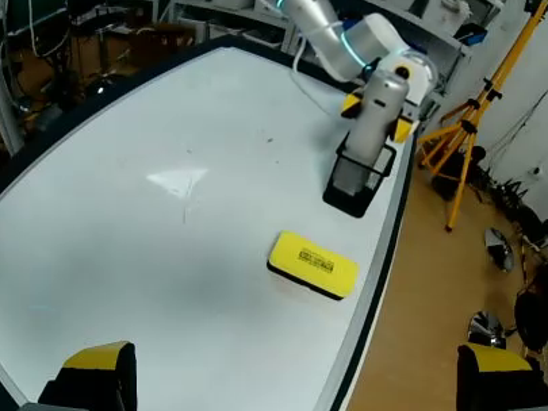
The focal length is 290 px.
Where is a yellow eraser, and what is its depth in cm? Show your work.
Location: (297, 258)
Edges: (273, 247), (353, 286)
Size in pixels = √((353 − 273)² + (286 − 247)²) = 89 px
Physical size ≈ 11.1 cm
Distance from the camera = focal length × physical size / size in pixels = 290 × 11.1 / 89 = 36.2 cm
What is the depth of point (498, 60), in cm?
152.2
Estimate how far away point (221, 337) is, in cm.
29.2
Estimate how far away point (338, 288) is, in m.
0.340
